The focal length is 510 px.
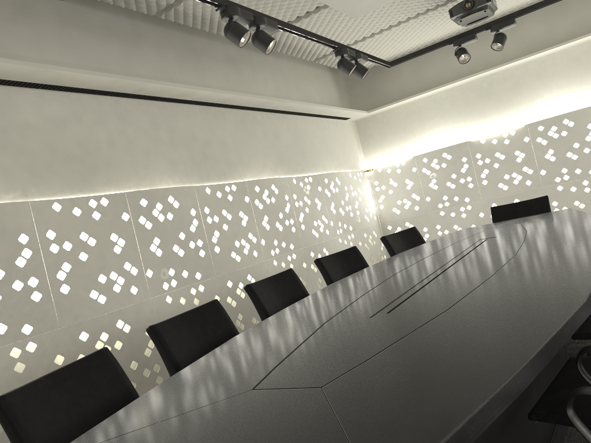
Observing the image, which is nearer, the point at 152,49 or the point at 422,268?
the point at 422,268

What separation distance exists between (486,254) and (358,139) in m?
4.07

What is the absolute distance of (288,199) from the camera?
4515 mm

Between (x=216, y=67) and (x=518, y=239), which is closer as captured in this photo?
(x=518, y=239)

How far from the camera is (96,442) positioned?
1033mm

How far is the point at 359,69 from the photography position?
363 centimetres

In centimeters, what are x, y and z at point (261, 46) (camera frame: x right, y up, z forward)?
(-17, 90, 262)

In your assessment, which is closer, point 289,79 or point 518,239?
point 518,239

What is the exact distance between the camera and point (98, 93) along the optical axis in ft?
10.1

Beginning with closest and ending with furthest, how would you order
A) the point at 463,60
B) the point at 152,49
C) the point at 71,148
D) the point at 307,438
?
the point at 307,438 → the point at 71,148 → the point at 152,49 → the point at 463,60

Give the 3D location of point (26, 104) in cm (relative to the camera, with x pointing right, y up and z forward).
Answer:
(-142, 62, 270)

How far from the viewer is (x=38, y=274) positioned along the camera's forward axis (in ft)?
8.23

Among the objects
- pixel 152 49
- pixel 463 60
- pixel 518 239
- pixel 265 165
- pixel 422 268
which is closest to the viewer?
pixel 422 268

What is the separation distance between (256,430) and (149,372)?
88.2 inches

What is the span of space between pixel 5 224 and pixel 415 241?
104 inches

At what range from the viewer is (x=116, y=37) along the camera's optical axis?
332 cm

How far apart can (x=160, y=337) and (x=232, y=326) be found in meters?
0.40

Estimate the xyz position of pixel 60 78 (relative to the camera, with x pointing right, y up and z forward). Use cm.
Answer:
(-123, 75, 268)

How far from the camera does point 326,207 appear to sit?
199 inches

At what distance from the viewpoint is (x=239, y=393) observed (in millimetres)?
1129

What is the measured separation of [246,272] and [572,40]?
12.2 feet

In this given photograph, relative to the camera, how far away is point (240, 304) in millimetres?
3695

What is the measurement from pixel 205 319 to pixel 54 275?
38.9 inches
